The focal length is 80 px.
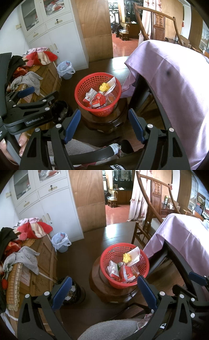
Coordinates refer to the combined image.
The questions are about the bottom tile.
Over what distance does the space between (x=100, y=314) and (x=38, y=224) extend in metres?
1.113

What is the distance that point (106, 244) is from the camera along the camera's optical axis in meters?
1.236

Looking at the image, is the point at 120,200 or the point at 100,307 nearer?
the point at 100,307

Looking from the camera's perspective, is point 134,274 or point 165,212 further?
point 165,212

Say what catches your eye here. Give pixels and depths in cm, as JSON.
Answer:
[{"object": "red plastic basket", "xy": [113, 253], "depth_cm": 41.4}, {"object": "wooden crate", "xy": [44, 259], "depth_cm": 69.5}, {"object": "white cabinet", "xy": [54, 206], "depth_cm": 74.5}, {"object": "small yellow bow", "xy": [126, 258], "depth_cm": 37.3}, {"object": "white bag", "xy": [61, 242], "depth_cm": 97.4}, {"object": "dark round wooden stool", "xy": [99, 288], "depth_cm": 43.1}]

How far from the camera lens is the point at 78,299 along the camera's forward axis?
64.3cm

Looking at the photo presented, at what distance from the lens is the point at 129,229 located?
148.0 centimetres

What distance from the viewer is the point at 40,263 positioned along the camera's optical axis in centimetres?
59.1

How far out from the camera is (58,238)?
1045mm

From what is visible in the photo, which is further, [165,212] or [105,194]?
[105,194]

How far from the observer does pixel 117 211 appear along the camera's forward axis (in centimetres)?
235.8

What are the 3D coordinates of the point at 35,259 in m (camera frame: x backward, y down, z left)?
(-0.501, 0.049, 0.593)

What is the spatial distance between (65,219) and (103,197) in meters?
0.816

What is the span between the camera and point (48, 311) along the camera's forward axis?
0.129ft

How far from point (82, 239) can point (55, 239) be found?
456 millimetres

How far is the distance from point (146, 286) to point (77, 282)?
2.999 feet

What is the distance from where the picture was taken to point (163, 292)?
0.064 metres

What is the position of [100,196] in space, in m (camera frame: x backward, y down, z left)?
(-1.184, -1.048, 0.070)
